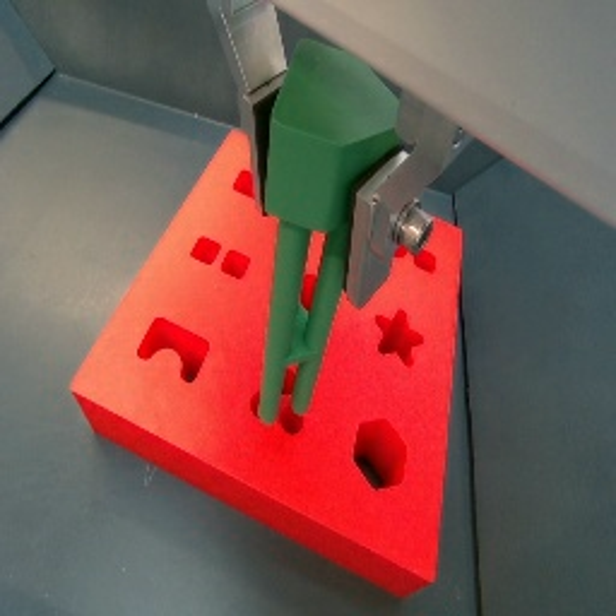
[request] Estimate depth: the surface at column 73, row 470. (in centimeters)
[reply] 25.1
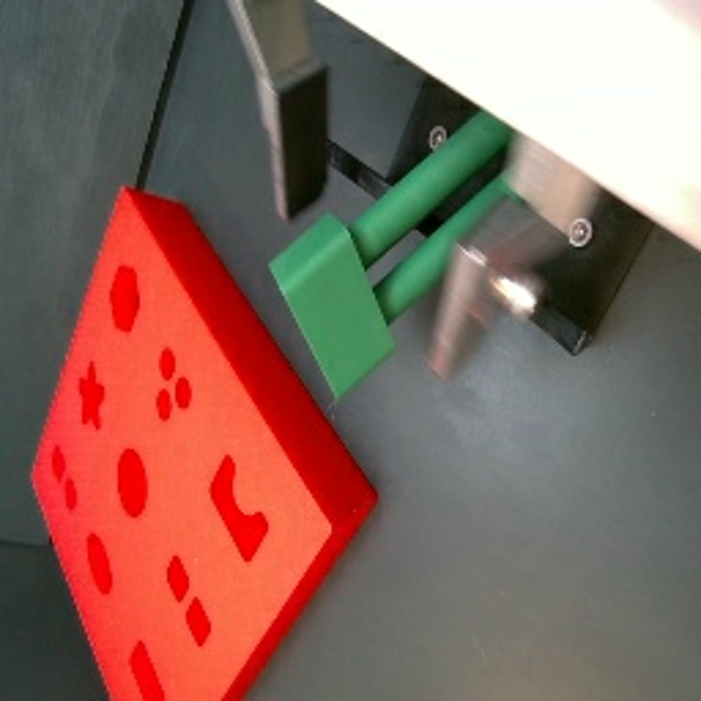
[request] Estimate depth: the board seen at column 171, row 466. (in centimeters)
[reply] 27.2
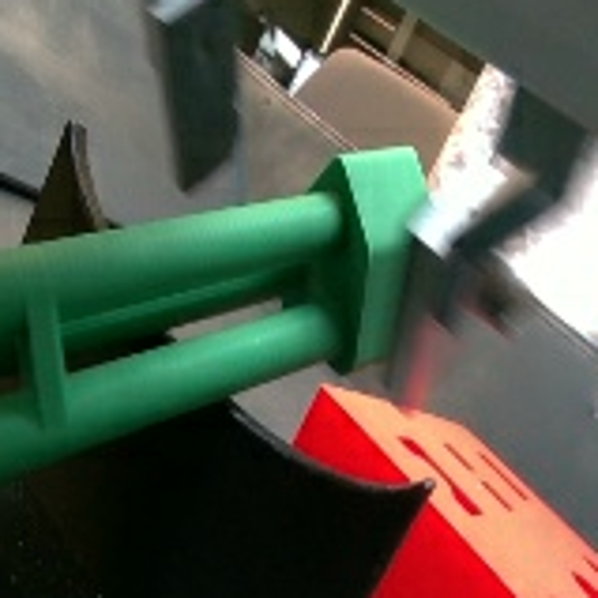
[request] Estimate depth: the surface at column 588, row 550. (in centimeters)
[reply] 37.0
